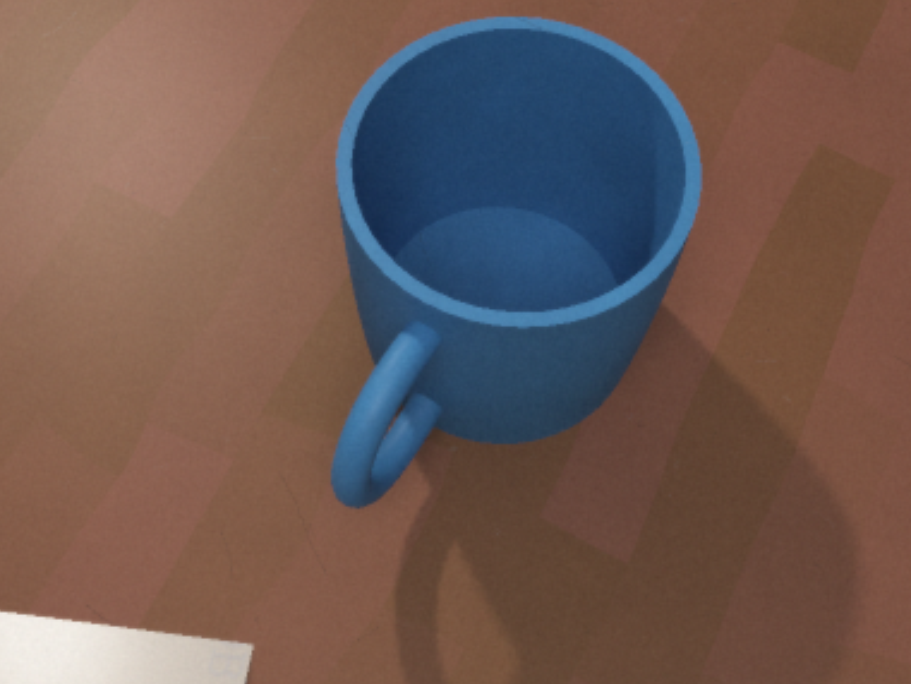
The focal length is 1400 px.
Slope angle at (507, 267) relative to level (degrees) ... 0
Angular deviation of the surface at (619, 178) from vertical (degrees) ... 3
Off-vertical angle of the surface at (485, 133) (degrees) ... 3
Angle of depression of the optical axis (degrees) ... 65
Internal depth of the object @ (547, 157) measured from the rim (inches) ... 3.3
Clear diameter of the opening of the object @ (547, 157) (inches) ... 3.2
